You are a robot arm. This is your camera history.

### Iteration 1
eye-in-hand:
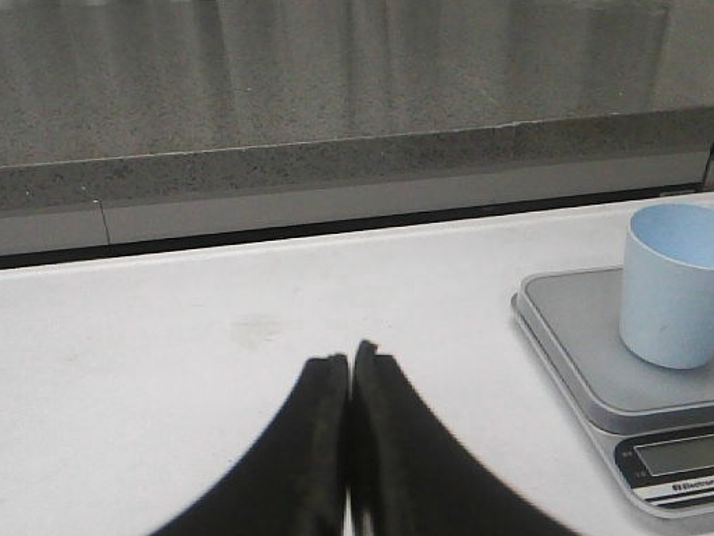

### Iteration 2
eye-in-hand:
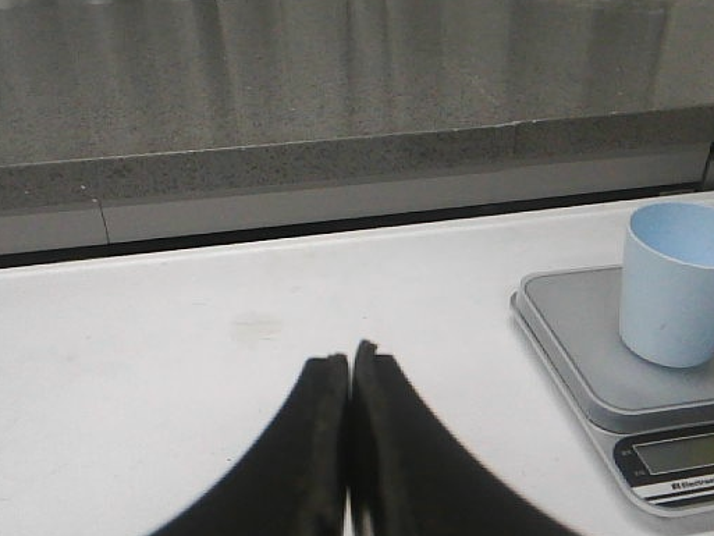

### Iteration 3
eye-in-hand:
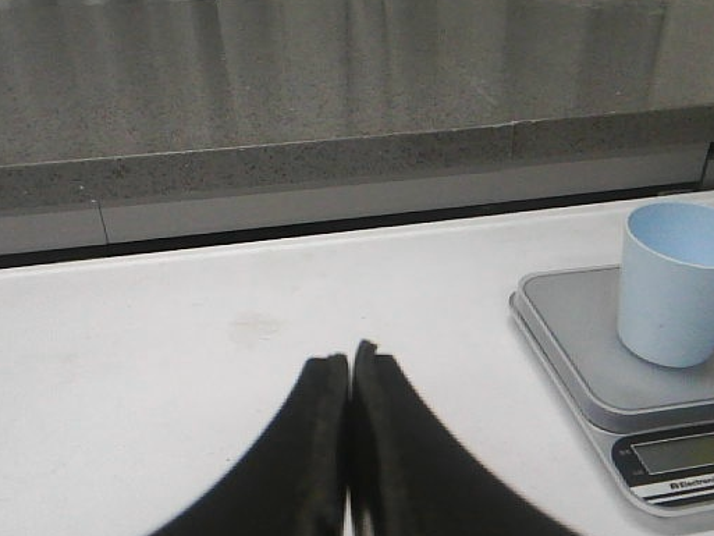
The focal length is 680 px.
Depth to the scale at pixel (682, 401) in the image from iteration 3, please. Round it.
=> I'd say 41 centimeters.
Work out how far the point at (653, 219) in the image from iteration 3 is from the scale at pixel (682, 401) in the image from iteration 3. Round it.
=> I'd say 11 centimeters.
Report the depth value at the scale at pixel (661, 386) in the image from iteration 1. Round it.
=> The camera is 42 centimeters from the scale at pixel (661, 386) in the image from iteration 1.
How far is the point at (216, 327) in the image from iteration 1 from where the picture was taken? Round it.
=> Approximately 52 centimeters.
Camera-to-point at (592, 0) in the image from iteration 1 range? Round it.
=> It's about 104 centimeters away.
